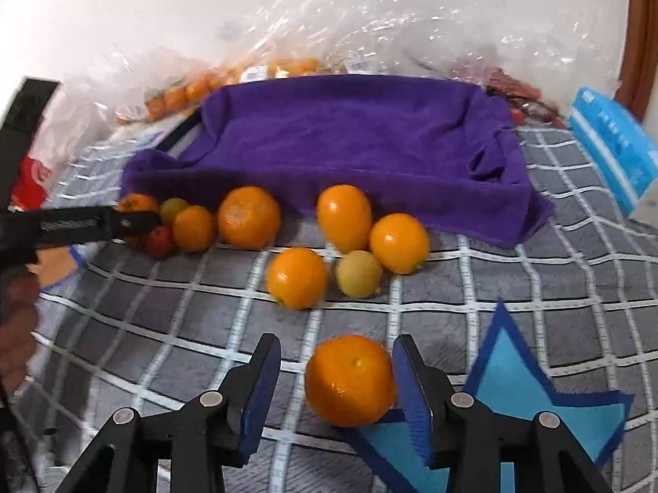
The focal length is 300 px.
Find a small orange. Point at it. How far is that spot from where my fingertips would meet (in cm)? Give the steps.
Where the fingertips would meet: pixel (338, 349), depth ≈ 12.9 cm
Small orange: pixel (296, 273), depth ≈ 15.2 cm
Ahead = object depth - fingertip depth = 15.2 - 12.9 = 2.3 cm
Right of the fingertips ≈ -2.1 cm
Down from the fingertips ≈ -3.3 cm
Distance = √(ahead² + right² + down²) = √(2.3² + (-2.1)² + (-3.3)²) = 4.5 cm
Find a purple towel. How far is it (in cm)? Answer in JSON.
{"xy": [430, 149], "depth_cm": 24.3}
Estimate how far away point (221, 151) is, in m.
0.279
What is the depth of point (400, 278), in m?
0.171
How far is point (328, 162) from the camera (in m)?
0.244
